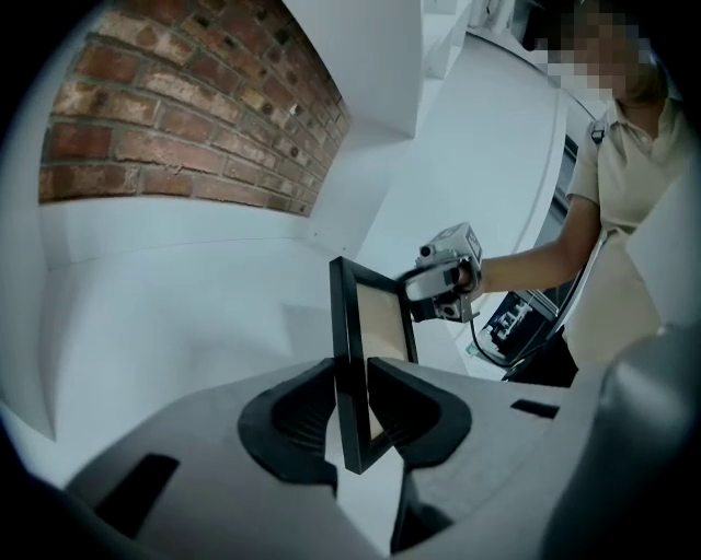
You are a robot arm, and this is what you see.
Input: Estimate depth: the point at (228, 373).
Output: Maybe 11.7 cm.
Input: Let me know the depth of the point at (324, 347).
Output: Around 20.8 cm.
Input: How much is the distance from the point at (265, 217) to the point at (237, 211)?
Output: Roughly 9.9 cm.
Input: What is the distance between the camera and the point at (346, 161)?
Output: Around 55.5 cm.
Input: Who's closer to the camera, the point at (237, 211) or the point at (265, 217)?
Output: The point at (237, 211) sits closer.
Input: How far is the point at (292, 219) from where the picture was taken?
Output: The depth is 53.9 cm.
